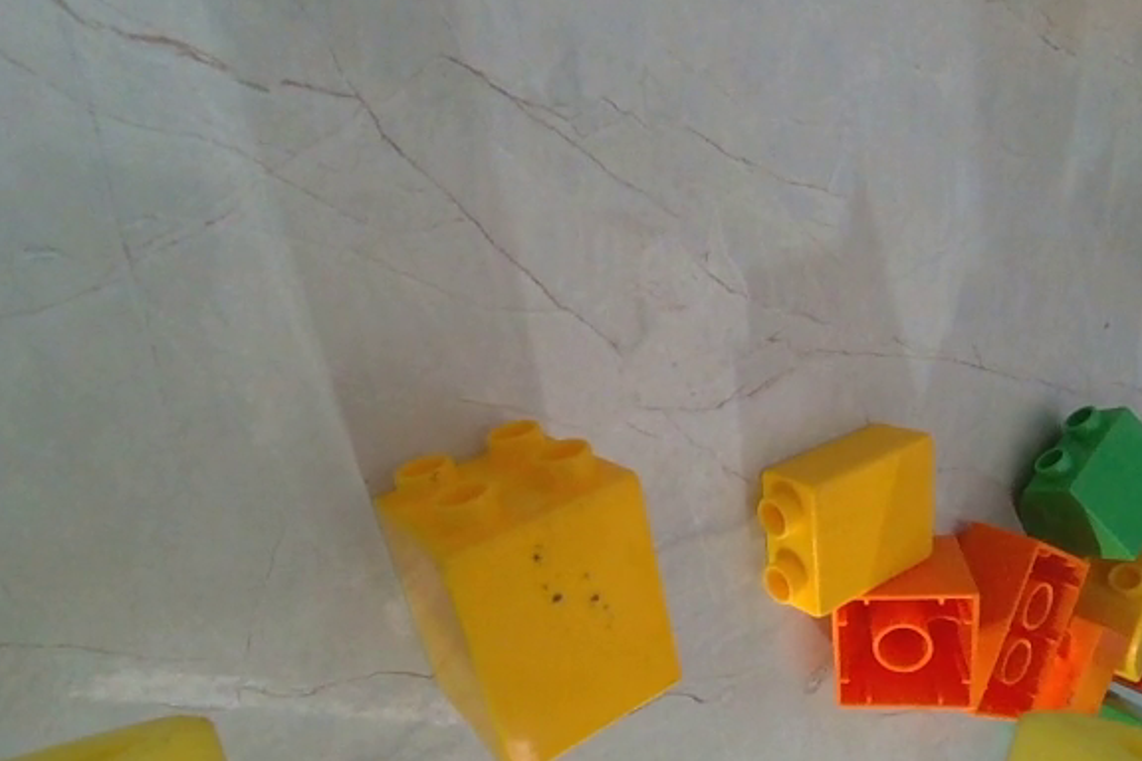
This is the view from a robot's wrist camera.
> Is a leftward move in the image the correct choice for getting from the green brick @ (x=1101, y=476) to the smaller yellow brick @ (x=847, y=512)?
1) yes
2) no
1)
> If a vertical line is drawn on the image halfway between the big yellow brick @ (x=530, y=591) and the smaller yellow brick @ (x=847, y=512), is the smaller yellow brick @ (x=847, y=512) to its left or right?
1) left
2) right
2)
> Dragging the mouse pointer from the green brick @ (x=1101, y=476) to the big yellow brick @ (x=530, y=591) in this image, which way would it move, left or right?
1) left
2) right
1)
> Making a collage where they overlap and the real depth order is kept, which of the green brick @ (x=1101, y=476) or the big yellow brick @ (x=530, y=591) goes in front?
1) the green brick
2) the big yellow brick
2)
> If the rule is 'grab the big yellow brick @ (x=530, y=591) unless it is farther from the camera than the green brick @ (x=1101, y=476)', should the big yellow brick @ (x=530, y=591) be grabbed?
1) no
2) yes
2)
